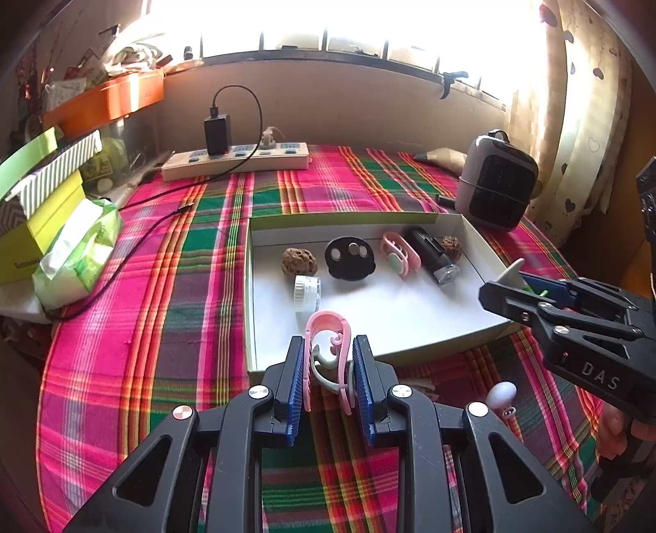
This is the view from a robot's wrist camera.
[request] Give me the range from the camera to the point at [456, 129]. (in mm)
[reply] Maybe 529 mm.
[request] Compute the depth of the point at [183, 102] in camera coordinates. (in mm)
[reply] I'd say 397 mm.
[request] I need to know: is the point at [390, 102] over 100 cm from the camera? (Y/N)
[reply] N
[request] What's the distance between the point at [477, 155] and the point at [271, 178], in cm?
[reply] That's roughly 29.8 cm.
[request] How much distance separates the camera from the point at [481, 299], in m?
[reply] The point at [481, 299] sits about 0.140 m away.
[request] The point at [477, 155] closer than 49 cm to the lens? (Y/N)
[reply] Y
